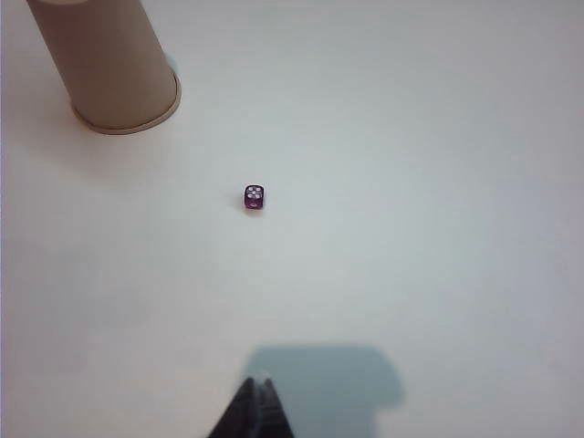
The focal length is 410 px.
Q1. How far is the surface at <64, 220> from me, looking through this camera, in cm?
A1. The range from the camera to the surface at <64, 220> is 26.1 centimetres.

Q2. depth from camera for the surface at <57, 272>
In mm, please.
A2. The distance from the camera to the surface at <57, 272> is 247 millimetres.

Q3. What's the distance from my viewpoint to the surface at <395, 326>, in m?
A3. Relative to the camera, the surface at <395, 326> sits at a depth of 0.243 metres.

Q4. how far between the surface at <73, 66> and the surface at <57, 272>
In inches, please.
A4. The estimated distance from the surface at <57, 272> to the surface at <73, 66> is 4.8 inches.

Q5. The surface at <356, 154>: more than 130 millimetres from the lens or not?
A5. yep

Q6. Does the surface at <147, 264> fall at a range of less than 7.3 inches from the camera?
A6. nope

